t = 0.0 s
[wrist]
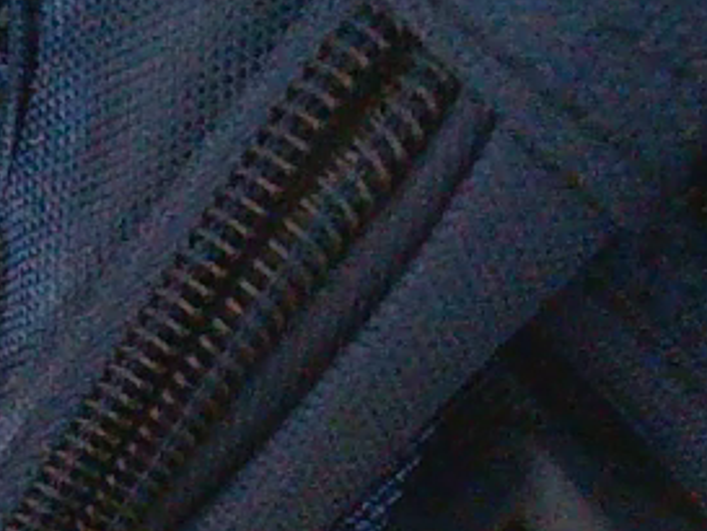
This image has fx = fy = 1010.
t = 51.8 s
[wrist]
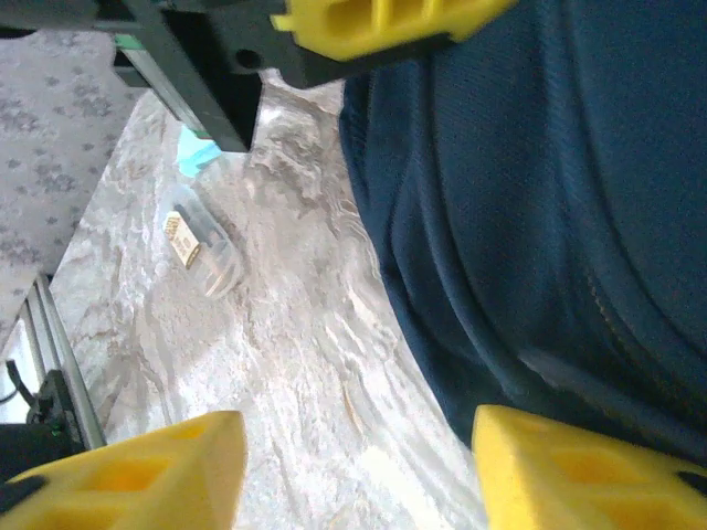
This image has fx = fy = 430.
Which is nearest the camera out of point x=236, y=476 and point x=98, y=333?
Point x=236, y=476.

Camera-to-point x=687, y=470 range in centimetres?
Around 6.4 cm.

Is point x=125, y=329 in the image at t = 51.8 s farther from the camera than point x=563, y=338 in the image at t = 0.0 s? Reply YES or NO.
YES.

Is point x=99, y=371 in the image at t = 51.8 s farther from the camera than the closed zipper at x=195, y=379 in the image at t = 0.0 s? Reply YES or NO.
YES.

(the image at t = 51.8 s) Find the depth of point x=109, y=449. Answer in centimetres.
Around 7.3 cm.

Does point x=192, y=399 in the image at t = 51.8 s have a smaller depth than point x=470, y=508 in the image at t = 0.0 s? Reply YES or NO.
NO.

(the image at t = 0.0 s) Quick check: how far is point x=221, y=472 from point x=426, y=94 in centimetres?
Around 3.4 cm.

